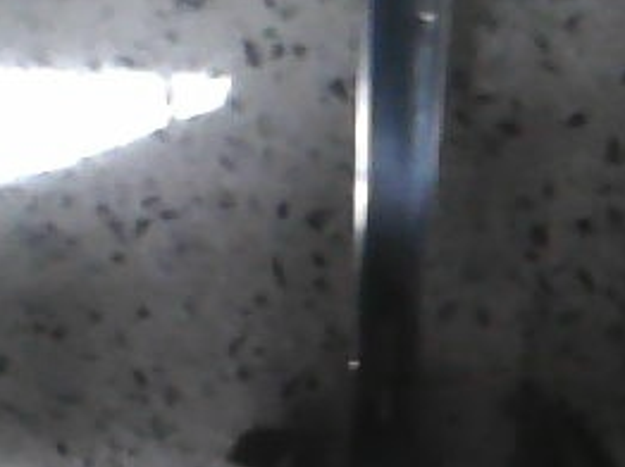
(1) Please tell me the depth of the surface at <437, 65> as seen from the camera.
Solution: The surface at <437, 65> sits about 11.1 centimetres away.
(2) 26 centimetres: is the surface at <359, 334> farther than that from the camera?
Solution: No.
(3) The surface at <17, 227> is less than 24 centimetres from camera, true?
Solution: Yes.
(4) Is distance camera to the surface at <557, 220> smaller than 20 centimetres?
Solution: Yes.
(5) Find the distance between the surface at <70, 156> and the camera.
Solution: Looks like 11.5 centimetres.
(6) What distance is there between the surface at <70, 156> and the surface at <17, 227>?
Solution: It comes to 0.9 centimetres.
